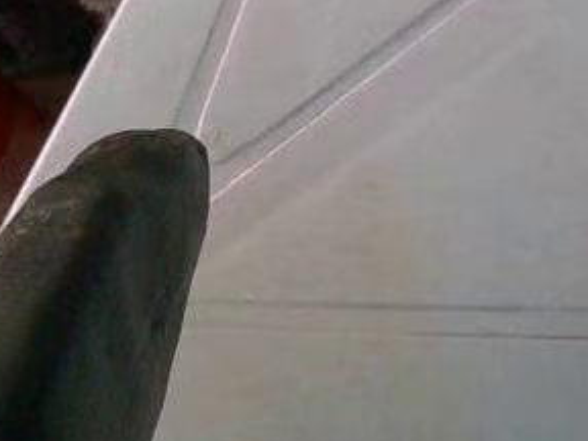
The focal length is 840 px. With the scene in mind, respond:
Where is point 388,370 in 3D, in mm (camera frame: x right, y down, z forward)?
(13, 20, 114)

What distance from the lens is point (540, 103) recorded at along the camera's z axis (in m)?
0.14

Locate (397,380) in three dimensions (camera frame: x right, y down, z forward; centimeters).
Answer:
(1.4, 2.1, 11.3)

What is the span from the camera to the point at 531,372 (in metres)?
0.11

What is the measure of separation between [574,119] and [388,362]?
0.05 meters

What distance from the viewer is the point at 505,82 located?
14.1 centimetres

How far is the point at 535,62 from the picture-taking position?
0.14m

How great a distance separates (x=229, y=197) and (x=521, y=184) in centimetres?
4.8

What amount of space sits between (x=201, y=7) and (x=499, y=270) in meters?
0.09

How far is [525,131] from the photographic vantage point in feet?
0.44

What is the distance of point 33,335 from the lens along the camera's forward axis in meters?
0.07

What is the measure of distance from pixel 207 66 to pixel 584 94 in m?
0.07

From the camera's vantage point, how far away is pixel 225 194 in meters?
0.14

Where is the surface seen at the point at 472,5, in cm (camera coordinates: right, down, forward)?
(3.5, -4.2, 15.6)

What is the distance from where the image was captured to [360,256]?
0.13 m

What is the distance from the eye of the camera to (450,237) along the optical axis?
12.5 centimetres

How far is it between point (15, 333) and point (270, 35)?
0.368ft

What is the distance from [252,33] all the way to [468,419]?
0.307 ft

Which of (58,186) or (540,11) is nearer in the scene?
(58,186)
